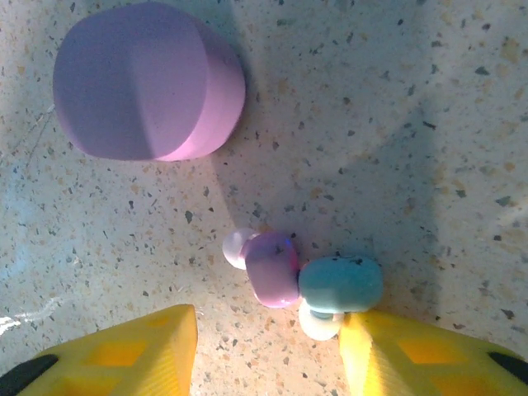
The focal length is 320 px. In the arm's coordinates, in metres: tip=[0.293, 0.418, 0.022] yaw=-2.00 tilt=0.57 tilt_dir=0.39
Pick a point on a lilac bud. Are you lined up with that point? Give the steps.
Lilac bud: at (272, 268)
Going straight down, the gripper lands at: (282, 308)
Gap right in the picture ≈ 0.002 m
Gap up in the picture ≈ 0.016 m
Picture right, in the arm's axes = (cos(yaw), sin(yaw)) = (cos(-2.00), sin(-2.00)) = (-0.416, -0.909)
Picture up, in the arm's axes = (-sin(yaw), cos(yaw)) = (0.909, -0.416)
Move = gap right × picture right + gap up × picture up = 0.002 × (-0.416, -0.909) + 0.016 × (0.909, -0.416) = (0.014, -0.008) m
New position = tip + move = (0.293, 0.418) + (0.014, -0.008) = (0.307, 0.410) m
Distance to move = √(0.014² + (-0.008)²) = 0.016 m
Lined up (within 0.02 m)? 0.016 < 0.02, so yes
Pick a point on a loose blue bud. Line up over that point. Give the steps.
Loose blue bud: at (340, 282)
Going straight down, the gripper lands at: (282, 308)
Gap right in the picture ≈ 0.021 m
Gap up in the picture ≈ 0.015 m
Picture right, in the arm's axes = (cos(yaw), sin(yaw)) = (cos(-2.00), sin(-2.00)) = (-0.416, -0.909)
Picture up, in the arm's axes = (-sin(yaw), cos(yaw)) = (0.909, -0.416)
Move = gap right × picture right + gap up × picture up = 0.021 × (-0.416, -0.909) + 0.015 × (0.909, -0.416) = (0.005, -0.025) m
New position = tip + move = (0.293, 0.418) + (0.005, -0.025) = (0.298, 0.393) m
Distance to move = √(0.005² + (-0.025)²) = 0.025 m
Lined up before the move (within 0.02 m)? 0.025 ≥ 0.02, so no
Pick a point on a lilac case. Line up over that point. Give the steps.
Lilac case: at (144, 78)
Going straight down, the gripper lands at: (282, 308)
Gap right in the picture ≈ -0.026 m
Gap up in the picture ≈ 0.066 m
Picture right, in the arm's axes = (cos(yaw), sin(yaw)) = (cos(-2.00), sin(-2.00)) = (-0.416, -0.909)
Picture up, in the arm's axes = (-sin(yaw), cos(yaw)) = (0.909, -0.416)
Move = gap right × picture right + gap up × picture up = -0.026 × (-0.416, -0.909) + 0.066 × (0.909, -0.416) = (0.071, -0.004) m
New position = tip + move = (0.293, 0.418) + (0.071, -0.004) = (0.364, 0.414) m
Distance to move = √(0.071² + (-0.004)²) = 0.071 m
Lined up before the move (within 0.02 m)? 0.071 ≥ 0.02, so no
